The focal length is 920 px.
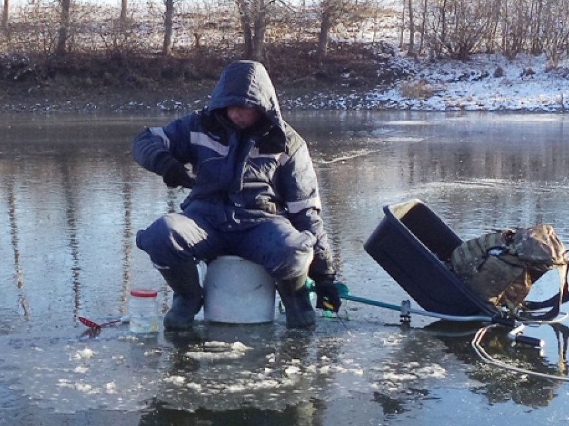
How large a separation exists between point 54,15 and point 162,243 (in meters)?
32.0

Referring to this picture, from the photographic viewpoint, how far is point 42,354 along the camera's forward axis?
4.10 m

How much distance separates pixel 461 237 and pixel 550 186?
11.0 feet

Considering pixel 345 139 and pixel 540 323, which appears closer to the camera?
pixel 540 323

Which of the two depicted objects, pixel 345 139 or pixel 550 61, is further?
pixel 550 61

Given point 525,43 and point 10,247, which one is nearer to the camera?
point 10,247

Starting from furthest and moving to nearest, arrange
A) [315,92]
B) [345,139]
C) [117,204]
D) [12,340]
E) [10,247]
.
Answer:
[315,92], [345,139], [117,204], [10,247], [12,340]

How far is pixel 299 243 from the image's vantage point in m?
4.43

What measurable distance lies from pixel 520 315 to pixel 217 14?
108 ft

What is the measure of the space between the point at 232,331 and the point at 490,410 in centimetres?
144

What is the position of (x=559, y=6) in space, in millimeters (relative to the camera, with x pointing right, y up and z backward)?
(10050, 7568, -33944)

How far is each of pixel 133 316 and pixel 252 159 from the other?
97 centimetres

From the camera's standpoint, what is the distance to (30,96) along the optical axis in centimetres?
2857

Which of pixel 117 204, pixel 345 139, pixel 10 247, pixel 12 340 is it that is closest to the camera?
pixel 12 340

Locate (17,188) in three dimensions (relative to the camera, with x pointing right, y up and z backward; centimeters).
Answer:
(-271, 25, -936)

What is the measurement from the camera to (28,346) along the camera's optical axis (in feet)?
13.8

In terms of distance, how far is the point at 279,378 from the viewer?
3.81 m

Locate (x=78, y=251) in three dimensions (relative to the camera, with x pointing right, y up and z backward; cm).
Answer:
(-140, -26, -628)

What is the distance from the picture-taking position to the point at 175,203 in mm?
8545

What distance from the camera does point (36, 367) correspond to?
391 centimetres

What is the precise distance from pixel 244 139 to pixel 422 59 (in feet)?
98.7

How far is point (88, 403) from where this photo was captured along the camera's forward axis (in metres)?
3.51

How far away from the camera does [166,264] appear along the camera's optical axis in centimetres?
447
